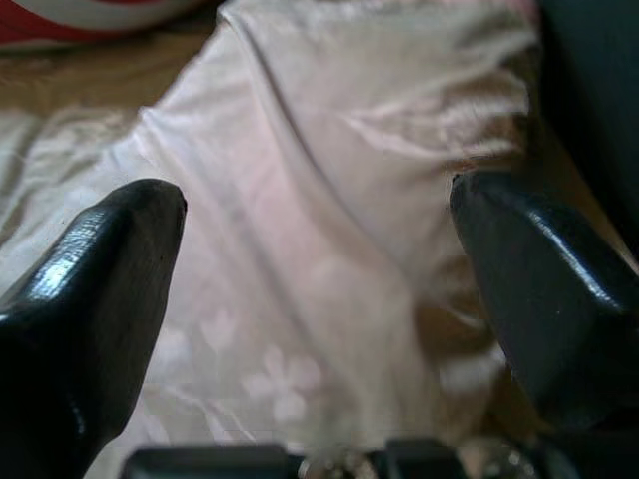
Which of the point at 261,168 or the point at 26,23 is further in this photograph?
the point at 26,23

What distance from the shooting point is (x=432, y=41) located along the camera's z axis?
1.095ft

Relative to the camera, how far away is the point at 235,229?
25.4cm

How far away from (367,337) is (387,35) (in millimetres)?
278

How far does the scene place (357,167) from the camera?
26.6cm

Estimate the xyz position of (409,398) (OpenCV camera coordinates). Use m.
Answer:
(0.042, 0.075, 0.182)

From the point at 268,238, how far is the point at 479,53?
0.23 m

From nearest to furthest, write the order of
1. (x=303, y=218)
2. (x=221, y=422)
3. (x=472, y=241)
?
1. (x=472, y=241)
2. (x=221, y=422)
3. (x=303, y=218)

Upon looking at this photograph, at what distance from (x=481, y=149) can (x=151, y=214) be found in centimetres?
22.9

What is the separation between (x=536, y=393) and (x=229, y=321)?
17.0cm

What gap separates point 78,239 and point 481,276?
0.265 ft

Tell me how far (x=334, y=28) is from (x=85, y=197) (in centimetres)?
26.5

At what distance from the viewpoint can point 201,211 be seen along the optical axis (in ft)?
0.88

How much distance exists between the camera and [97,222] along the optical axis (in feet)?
0.23

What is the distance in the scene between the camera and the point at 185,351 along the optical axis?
0.21 metres

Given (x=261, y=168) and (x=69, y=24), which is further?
(x=69, y=24)

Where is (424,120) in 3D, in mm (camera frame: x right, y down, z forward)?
(75, -82, 280)

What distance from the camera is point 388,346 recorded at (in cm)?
19.4

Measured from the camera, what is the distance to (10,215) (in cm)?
42.2

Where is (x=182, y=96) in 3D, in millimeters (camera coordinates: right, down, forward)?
(-123, -126, 356)

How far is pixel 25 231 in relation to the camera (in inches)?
16.09

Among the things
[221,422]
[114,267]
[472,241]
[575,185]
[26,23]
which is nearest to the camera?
[114,267]
